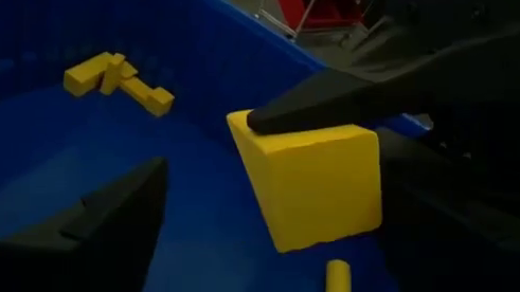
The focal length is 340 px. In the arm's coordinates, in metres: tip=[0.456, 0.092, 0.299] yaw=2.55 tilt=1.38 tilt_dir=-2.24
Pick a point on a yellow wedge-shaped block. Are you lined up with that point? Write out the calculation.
Yellow wedge-shaped block: pixel (113, 68)
Where the gripper would land, going straight down: (267, 172)
Error right in the image ≈ -0.124 m
Error up in the image ≈ 0.380 m
Image right, in the arm's axes = (cos(yaw), sin(yaw)) = (cos(2.55), sin(2.55)) = (-0.830, 0.558)
Image up, in the arm's axes = (-sin(yaw), cos(yaw)) = (-0.558, -0.830)
Move = error right × image right + error up × image up = -0.124 × (-0.830, 0.558) + 0.380 × (-0.558, -0.830) = (-0.109, -0.385) m
New position = tip + move = (0.456, 0.092) + (-0.109, -0.385) = (0.347, -0.293) m
Distance to move = √((-0.109)² + (-0.385)²) = 0.400 m
Lined up (within 0.02 m)? 0.400 ≥ 0.02, so no
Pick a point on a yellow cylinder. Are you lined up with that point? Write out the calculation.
Yellow cylinder: pixel (337, 279)
Where the gripper would land, going straight down: (267, 172)
Error right in the image ≈ 0.222 m
Error up in the image ≈ 0.160 m (measured parallel to the ground, though from here the point appears below the landing spot)
Image right, in the arm's axes = (cos(yaw), sin(yaw)) = (cos(2.55), sin(2.55)) = (-0.830, 0.558)
Image up, in the arm's axes = (-sin(yaw), cos(yaw)) = (-0.558, -0.830)
Move = error right × image right + error up × image up = 0.222 × (-0.830, 0.558) + 0.160 × (-0.558, -0.830) = (-0.274, -0.009) m
New position = tip + move = (0.456, 0.092) + (-0.274, -0.009) = (0.182, 0.083) m
Distance to move = √((-0.274)² + (-0.009)²) = 0.274 m
Lined up (within 0.02 m)? 0.274 ≥ 0.02, so no
